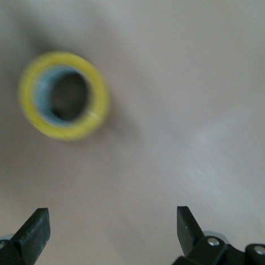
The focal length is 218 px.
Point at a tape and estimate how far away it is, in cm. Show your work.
Position in the image: (65, 96)
Opposite edges: (34, 125), (92, 66)
Span in pixels = sqrt((92 - 34)^2 + (125 - 66)^2) = 83 px
True span ≈ 11.2 cm
Distance = focal length * true span / span in pixels = 218 * 11.2 / 83 = 29.4 cm
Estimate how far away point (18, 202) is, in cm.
34.5
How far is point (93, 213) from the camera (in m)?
0.346
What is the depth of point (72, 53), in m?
0.316
